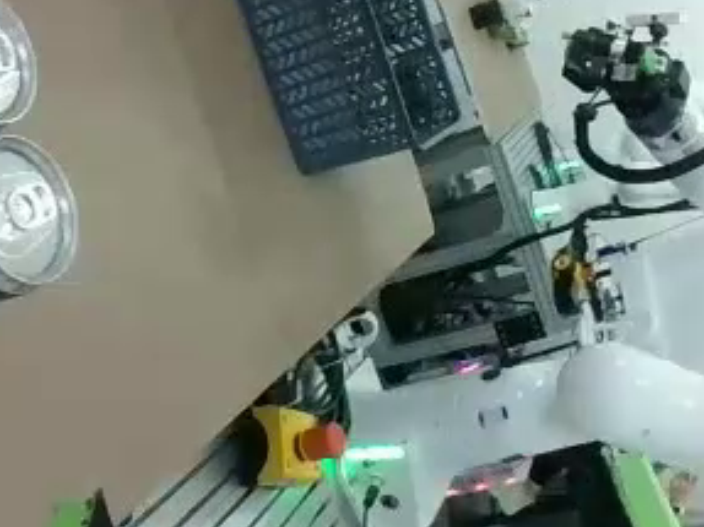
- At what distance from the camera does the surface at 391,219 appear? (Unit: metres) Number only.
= 1.088
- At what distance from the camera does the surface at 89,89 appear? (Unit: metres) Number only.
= 0.593
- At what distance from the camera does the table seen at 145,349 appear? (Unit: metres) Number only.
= 0.583
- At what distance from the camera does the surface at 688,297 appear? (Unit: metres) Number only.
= 2.503
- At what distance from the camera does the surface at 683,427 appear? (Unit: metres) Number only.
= 0.897
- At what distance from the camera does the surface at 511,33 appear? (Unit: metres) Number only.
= 2.852
